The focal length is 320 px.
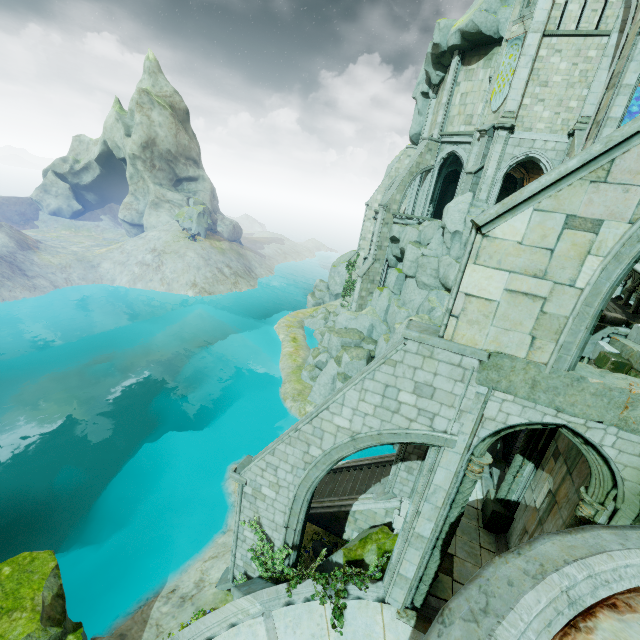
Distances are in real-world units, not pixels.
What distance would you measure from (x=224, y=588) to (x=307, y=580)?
4.77 m

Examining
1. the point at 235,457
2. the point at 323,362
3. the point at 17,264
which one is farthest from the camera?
the point at 17,264

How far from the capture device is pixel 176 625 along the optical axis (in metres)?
10.6

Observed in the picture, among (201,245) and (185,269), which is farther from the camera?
(201,245)

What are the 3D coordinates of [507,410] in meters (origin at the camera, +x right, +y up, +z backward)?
(3.67, -1.77, -6.27)

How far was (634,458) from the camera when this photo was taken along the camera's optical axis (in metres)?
5.65

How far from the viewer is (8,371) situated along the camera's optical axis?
29.1m

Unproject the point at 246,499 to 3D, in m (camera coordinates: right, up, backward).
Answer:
(-2.26, -5.53, -9.86)

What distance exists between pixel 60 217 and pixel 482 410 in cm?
7640

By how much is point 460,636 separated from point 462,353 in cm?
520

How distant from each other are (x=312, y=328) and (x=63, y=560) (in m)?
29.7

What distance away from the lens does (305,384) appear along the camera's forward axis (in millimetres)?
27047

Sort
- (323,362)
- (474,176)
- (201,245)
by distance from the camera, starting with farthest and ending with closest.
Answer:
(201,245)
(323,362)
(474,176)

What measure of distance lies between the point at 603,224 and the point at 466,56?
29.5m

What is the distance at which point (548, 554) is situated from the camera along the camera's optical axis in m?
2.06

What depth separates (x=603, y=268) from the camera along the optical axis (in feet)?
16.7

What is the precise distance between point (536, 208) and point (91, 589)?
19.5m

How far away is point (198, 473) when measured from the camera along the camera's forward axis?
18047mm

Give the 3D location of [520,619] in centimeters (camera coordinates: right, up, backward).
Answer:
(105, -156, -167)

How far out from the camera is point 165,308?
42938 mm

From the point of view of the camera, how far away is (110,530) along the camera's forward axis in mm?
16484

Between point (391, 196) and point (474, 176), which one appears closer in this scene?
point (474, 176)

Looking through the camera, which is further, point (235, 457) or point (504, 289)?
point (235, 457)
